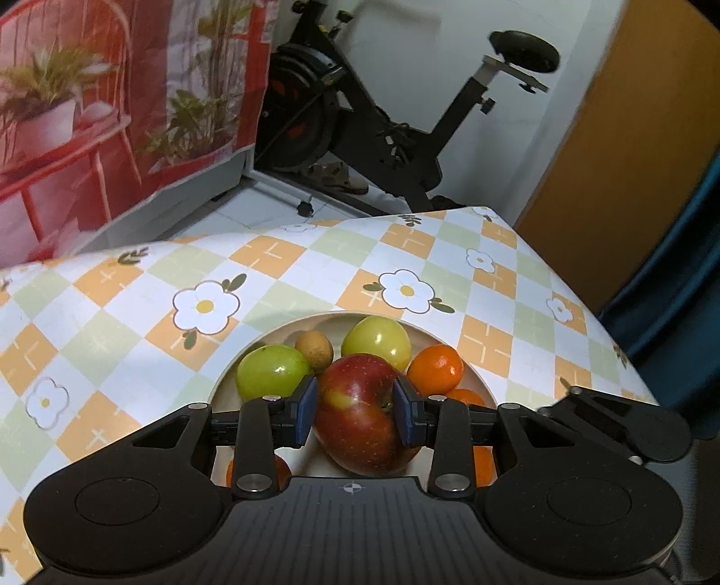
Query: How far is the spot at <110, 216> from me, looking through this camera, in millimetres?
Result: 651 mm
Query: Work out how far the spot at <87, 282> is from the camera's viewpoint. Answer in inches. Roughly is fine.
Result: 9 in
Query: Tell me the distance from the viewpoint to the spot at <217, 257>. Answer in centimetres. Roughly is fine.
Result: 29 cm
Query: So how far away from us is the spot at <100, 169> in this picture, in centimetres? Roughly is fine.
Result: 55 cm
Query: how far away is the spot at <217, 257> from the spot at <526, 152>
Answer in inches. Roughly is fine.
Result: 47 in
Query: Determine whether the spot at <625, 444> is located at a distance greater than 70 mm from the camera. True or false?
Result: true
